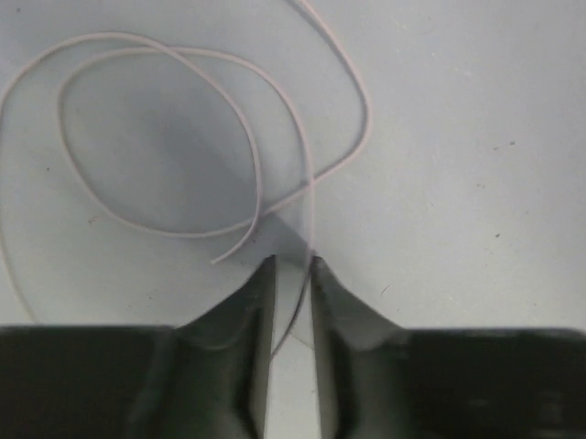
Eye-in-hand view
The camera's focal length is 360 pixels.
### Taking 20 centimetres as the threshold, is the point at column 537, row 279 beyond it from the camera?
no

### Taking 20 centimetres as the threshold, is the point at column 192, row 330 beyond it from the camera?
no

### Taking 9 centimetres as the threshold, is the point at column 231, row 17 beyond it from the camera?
yes

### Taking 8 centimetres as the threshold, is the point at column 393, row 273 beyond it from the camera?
yes

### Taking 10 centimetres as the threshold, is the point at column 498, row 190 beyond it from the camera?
yes

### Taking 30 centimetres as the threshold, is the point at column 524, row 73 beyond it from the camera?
no

